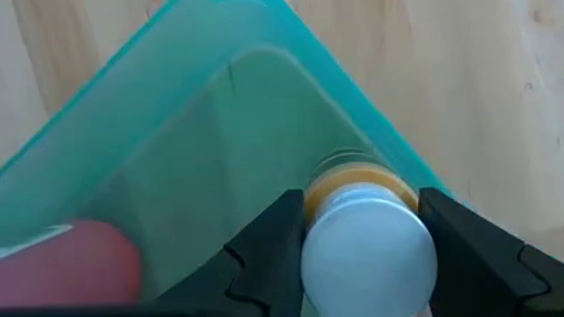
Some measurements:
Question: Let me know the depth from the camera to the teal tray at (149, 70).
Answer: roughly 16.0 centimeters

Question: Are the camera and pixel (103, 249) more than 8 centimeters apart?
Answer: yes

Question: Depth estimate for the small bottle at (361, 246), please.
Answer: roughly 8.6 centimeters

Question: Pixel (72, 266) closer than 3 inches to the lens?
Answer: no

